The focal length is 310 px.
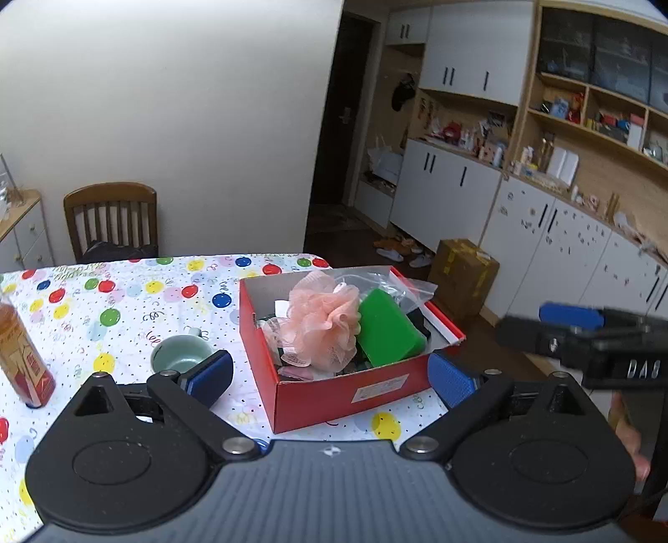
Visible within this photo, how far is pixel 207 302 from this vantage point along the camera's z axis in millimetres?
556

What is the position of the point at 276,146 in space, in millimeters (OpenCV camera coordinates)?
(-237, -577, 1274)

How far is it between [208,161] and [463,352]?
164.4cm

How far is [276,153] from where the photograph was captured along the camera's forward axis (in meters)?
1.29

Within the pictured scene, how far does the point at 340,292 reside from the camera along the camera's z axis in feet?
1.31

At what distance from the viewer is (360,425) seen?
39.0 centimetres

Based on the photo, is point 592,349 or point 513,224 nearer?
point 592,349

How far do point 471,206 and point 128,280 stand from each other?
6.722ft

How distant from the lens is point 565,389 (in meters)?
0.07

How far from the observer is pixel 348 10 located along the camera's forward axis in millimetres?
2125

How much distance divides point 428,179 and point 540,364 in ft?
5.22

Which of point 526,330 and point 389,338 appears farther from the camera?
point 389,338

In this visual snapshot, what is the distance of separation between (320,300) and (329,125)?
292.3 centimetres

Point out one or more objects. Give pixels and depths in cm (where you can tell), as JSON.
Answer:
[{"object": "clear plastic bag", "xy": [397, 286]}, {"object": "bottle", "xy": [21, 355]}, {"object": "pink mesh sponge", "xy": [324, 324]}, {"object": "table", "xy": [125, 293], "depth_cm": 52.6}, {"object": "green block", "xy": [386, 330], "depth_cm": 38.9}]

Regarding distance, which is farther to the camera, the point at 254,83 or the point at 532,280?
the point at 532,280

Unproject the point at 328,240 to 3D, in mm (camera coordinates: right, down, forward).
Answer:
(-19, -320, 2637)

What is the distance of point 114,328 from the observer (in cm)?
44.4

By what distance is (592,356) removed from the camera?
102mm
